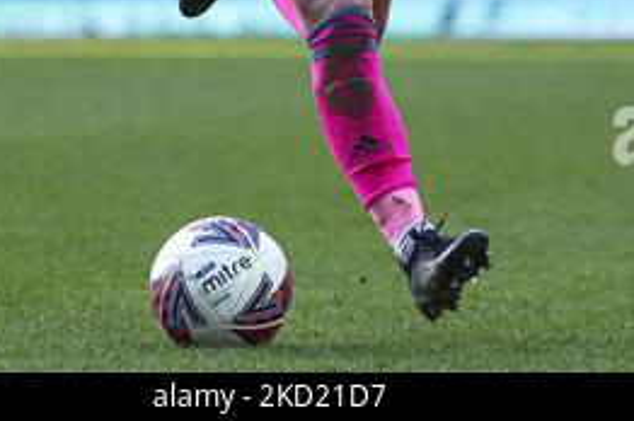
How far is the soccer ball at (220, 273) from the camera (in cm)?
998.4
